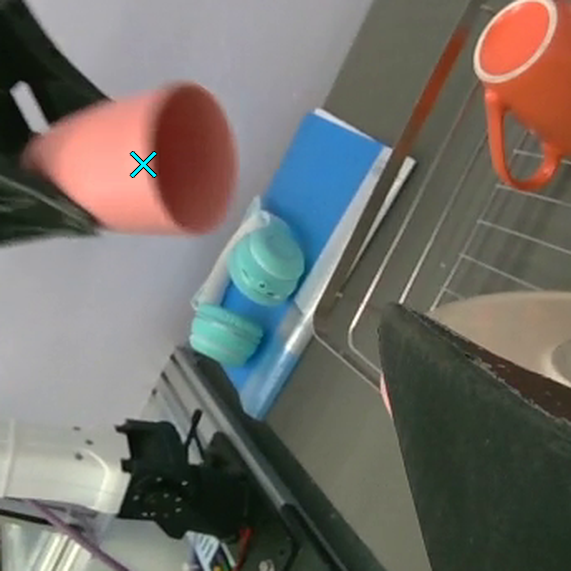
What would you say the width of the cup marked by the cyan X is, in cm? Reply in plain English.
To grasp the cup marked by the cyan X, the gripper must open about 9.3 centimetres.
